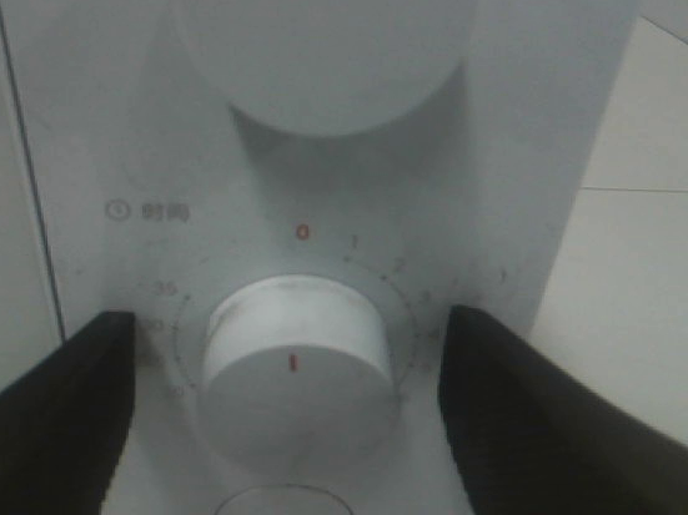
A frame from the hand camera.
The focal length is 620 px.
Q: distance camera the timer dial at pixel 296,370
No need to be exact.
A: 4 in.
